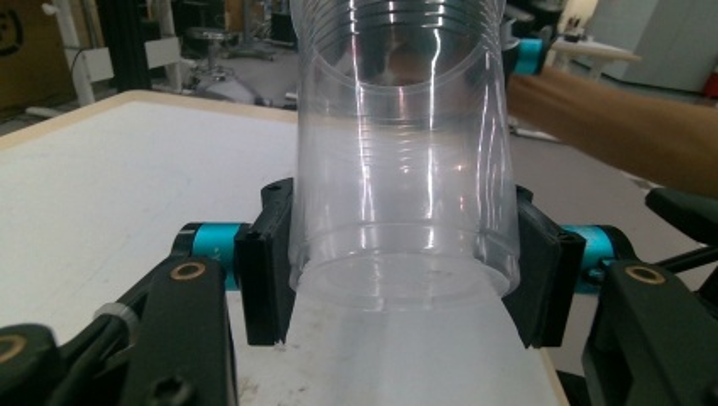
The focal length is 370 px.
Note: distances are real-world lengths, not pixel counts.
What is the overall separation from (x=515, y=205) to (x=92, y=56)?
7.608 feet

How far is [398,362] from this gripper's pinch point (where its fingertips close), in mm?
138

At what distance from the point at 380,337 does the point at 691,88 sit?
6.379 m

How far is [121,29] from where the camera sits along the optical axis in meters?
1.148

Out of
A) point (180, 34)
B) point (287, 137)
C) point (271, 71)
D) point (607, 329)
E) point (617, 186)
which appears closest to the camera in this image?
point (607, 329)

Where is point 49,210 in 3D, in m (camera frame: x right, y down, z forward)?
(-0.256, 0.006, 0.302)

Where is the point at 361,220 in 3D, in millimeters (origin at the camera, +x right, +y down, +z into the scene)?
(0, 4, 79)

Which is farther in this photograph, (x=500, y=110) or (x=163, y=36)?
(x=163, y=36)

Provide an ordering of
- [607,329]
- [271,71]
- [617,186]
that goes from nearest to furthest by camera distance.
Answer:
[607,329]
[617,186]
[271,71]

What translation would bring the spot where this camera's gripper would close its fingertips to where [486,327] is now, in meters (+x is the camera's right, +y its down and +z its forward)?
(0.078, 0.079, 0.140)

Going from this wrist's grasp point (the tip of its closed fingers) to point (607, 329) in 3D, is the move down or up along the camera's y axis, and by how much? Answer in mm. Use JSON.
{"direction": "down", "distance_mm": 18}

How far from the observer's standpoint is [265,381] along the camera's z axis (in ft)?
0.650

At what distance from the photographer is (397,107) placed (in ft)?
0.272

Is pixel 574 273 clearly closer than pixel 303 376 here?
Yes

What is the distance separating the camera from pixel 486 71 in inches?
3.44

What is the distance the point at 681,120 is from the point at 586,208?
6.148ft

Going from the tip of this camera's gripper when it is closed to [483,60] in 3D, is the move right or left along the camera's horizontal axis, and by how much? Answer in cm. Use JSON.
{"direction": "right", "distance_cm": 2.0}

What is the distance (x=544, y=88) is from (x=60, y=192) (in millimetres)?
450

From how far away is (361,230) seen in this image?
0.078 meters

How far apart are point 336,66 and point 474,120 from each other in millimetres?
35

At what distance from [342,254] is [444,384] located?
0.171 m

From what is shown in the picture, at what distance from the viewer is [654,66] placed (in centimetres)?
465.9

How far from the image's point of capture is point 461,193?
0.080 meters

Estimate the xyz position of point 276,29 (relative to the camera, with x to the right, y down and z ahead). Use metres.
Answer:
(-1.062, -2.235, 4.710)

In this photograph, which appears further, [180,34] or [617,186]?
[180,34]

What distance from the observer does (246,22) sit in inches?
161.73

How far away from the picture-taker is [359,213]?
0.259 ft
